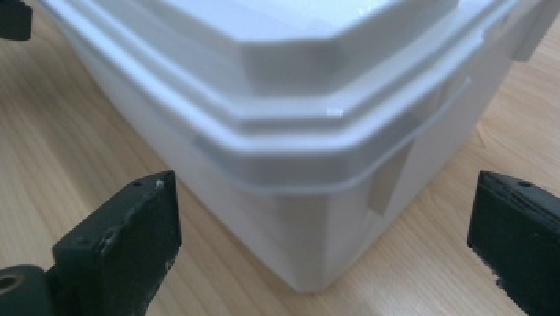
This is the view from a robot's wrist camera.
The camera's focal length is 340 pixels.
The distance from the camera to the spot at pixel (433, 277) is 162 millimetres.
From the viewpoint of this photo, the spot at pixel (170, 250) is 89 millimetres away.
Along the camera's viewing axis, the spot at pixel (478, 120) is 200 millimetres out.
From the look of it, the spot at pixel (22, 158) is 241 millimetres from the camera.
From the viewpoint of this photo, the spot at pixel (186, 269) is 179 millimetres away.
Relative to the camera, the spot at pixel (164, 180) sits at a depth of 88 millimetres.
The camera is separated from the spot at pixel (90, 272) by 62 millimetres.
The actual distance between the spot at pixel (478, 120) and the spot at pixel (164, 180) is close to 189 millimetres.
